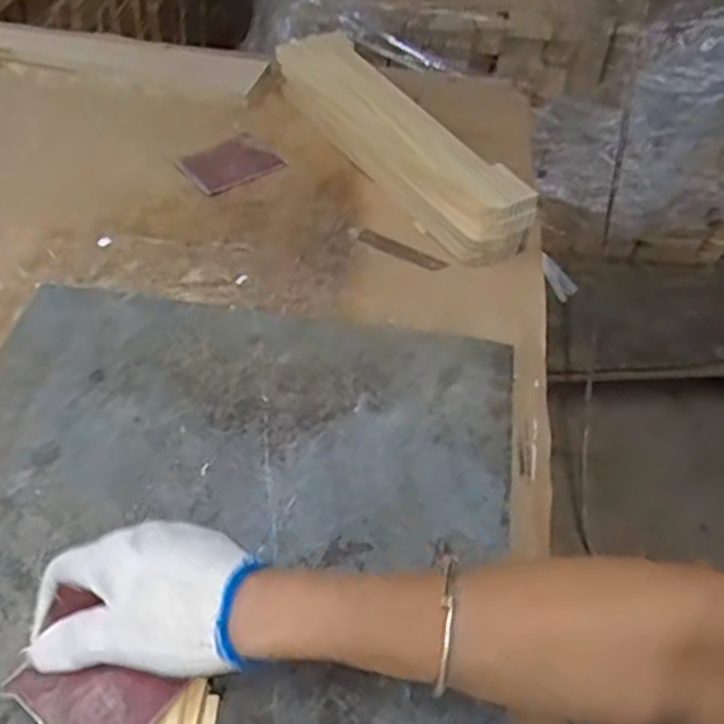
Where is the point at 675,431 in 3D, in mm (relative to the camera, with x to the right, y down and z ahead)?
(571, 126, 1344)

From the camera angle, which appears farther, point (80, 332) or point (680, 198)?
point (680, 198)

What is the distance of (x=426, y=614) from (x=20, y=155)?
0.63m

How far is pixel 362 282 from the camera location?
0.64 meters

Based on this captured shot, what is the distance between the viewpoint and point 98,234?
66.5cm

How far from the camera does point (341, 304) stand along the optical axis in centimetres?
61.9

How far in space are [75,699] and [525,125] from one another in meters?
0.75

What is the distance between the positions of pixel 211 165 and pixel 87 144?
0.13 metres

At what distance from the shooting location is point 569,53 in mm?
1309

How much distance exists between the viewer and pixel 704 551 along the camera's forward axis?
1.30 metres

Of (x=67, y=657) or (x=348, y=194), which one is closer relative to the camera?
(x=67, y=657)

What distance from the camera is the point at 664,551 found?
4.301 feet

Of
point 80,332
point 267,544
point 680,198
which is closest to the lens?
point 267,544

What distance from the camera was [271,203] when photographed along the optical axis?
0.70 meters

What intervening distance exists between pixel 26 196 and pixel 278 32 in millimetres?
717

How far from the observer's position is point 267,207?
69.8 centimetres

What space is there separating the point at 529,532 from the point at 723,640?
0.587 feet

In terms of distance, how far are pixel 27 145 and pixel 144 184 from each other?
13.8 centimetres

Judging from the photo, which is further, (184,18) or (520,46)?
(184,18)

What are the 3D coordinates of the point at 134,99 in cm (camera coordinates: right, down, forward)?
(-24.8, -28.5, 79.9)

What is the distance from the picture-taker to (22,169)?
2.352 feet

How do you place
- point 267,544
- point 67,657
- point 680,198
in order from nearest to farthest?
point 67,657 < point 267,544 < point 680,198

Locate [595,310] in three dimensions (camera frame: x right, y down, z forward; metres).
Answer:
(0.449, -0.099, 1.421)
